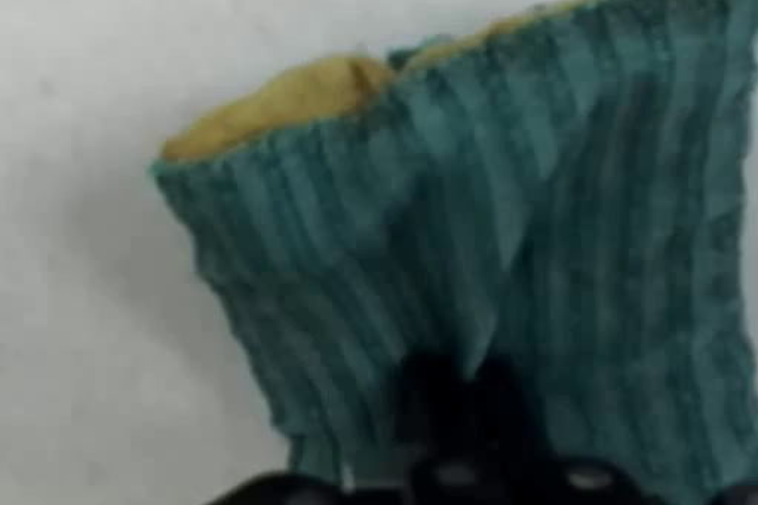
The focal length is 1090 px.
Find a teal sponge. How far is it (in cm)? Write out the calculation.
Position in the image: (625, 233)
Edge pixels: (188, 237), (741, 229)
Span in the image = sqrt((741 - 188)^2 + (237 - 229)^2) = 553 px
True span ≈ 7.7 cm
Distance from the camera = focal length * true span / span in the image = 1090 * 7.7 / 553 = 15.2 cm
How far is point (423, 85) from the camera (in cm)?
13.9
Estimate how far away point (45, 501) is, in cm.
19.1
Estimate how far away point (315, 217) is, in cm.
14.6
